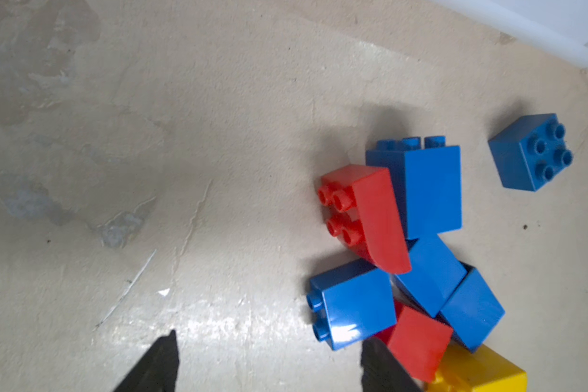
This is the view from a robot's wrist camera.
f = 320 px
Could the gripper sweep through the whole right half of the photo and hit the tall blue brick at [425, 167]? yes
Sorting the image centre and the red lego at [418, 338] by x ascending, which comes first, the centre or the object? the centre
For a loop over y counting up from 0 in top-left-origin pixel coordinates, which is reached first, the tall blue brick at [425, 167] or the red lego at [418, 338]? the tall blue brick
